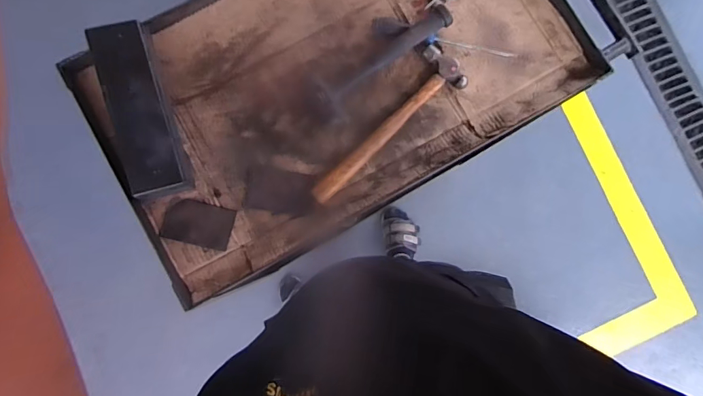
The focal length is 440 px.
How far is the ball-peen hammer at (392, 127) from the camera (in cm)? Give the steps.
Opposite edges: (443, 53), (320, 203)
Actual size across the line of sight ≈ 33.1 cm
Apparent size = √((443 - 320)² + (203 - 53)²) = 194 px
Distance from the camera = focal length · actual size / apparent size = 440 · 33.1 / 194 = 75.1 cm
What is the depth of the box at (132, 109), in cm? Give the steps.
Opposite edges: (107, 24), (163, 196)
Actual size across the line of sight ≈ 29.0 cm
Apparent size = √((163 - 107)² + (196 - 24)²) = 181 px
Distance from the camera = focal length · actual size / apparent size = 440 · 29.0 / 181 = 70.5 cm
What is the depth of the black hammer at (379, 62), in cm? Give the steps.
Opposite edges: (323, 112), (444, 5)
Actual size across the line of sight ≈ 27.6 cm
Apparent size = √((444 - 323)² + (112 - 5)²) = 162 px
Distance from the camera = focal length · actual size / apparent size = 440 · 27.6 / 162 = 75.0 cm
